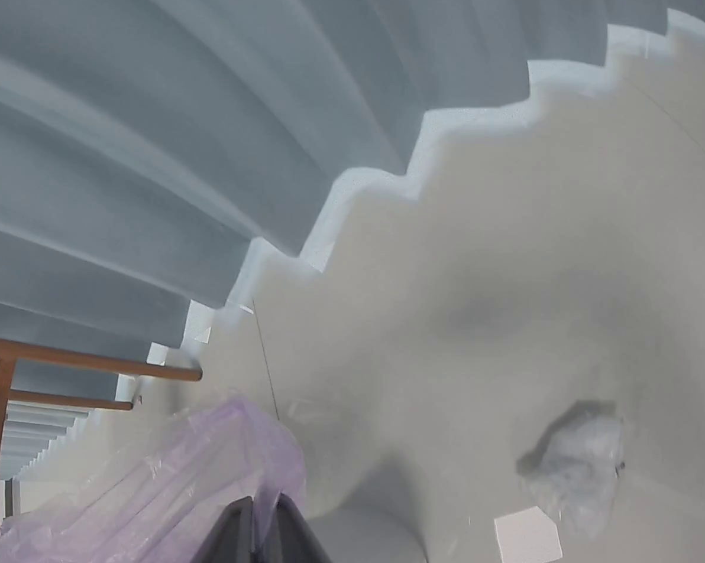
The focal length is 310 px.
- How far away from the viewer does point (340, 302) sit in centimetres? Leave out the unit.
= 48.1
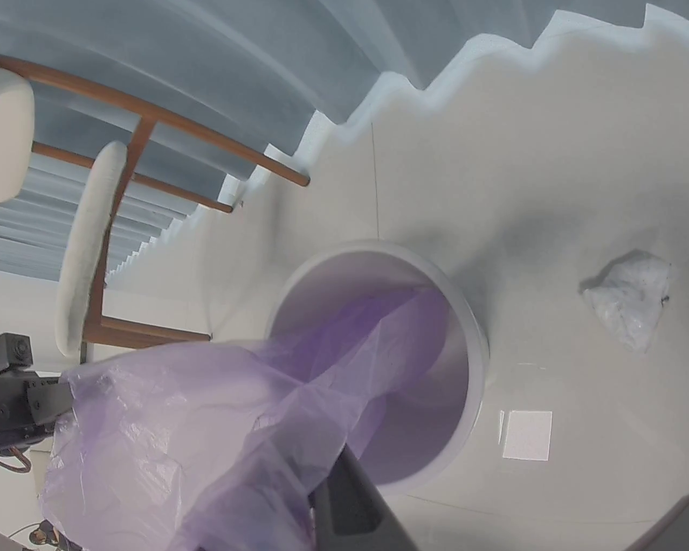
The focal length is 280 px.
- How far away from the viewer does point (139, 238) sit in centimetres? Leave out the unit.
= 121.5
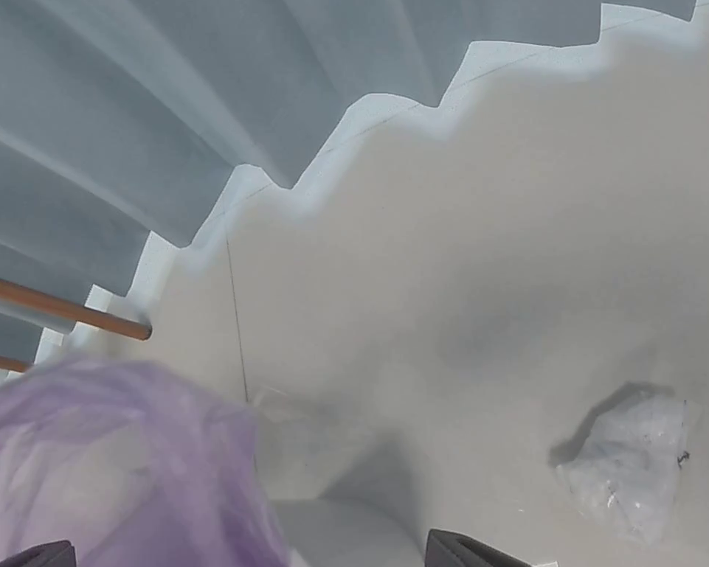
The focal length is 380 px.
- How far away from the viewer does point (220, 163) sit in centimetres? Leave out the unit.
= 54.3
